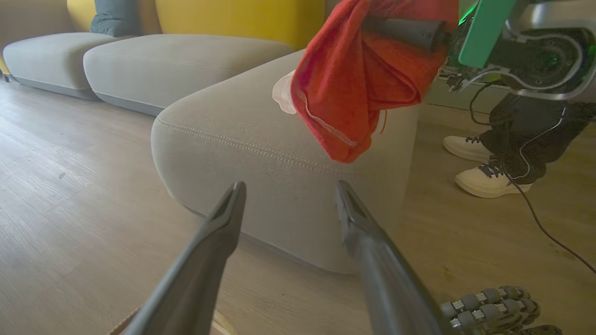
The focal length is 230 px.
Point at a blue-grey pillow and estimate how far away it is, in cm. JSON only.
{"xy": [114, 22], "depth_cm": 130.5}
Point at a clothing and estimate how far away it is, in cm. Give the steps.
Position in the image: (365, 73)
Opposite edges: (315, 35), (424, 96)
Size in pixels = sqrt((424 - 315)^2 + (96 - 35)^2) = 125 px
True size: about 11.5 cm
Depth = focal length * true size / size in pixels = 230 * 11.5 / 125 = 21.2 cm
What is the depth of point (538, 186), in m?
0.823
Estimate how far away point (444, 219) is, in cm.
71.1
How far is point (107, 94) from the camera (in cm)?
116.3
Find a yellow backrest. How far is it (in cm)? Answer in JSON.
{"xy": [284, 21], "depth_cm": 111.7}
